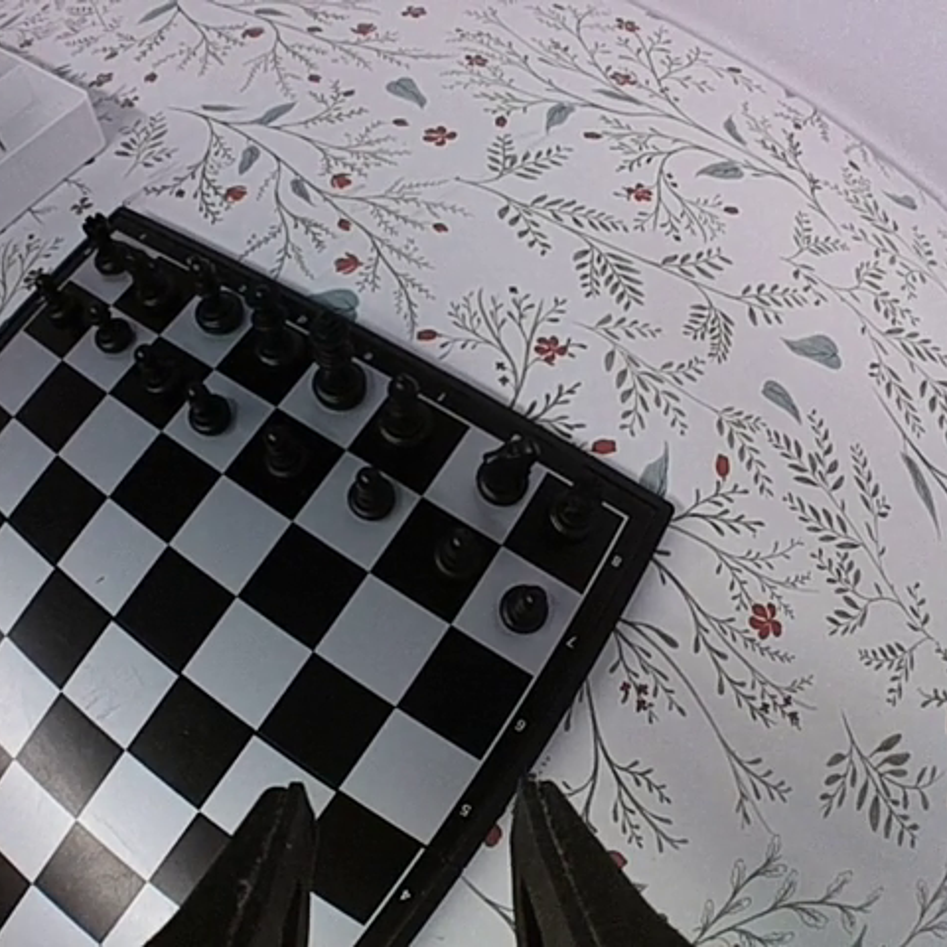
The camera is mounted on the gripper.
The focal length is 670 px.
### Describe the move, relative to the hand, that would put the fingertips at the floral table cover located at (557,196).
right by 77 mm / up by 78 mm / forward by 269 mm

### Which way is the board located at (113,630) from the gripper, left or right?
left

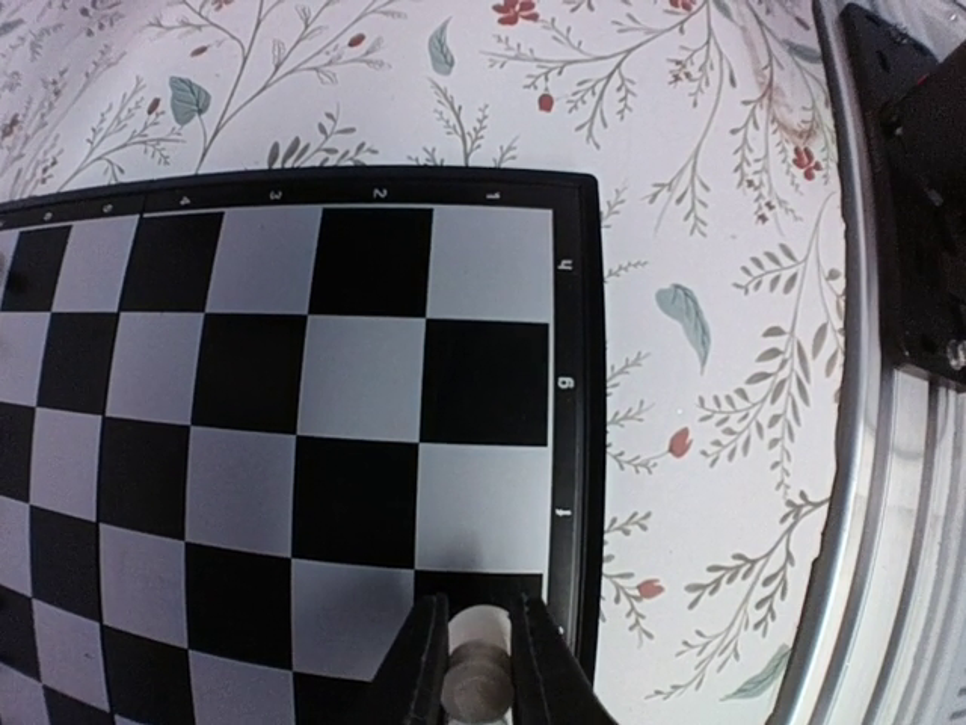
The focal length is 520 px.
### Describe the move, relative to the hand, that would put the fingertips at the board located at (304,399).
left by 45 mm / up by 23 mm / forward by 46 mm

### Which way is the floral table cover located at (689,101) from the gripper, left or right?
right

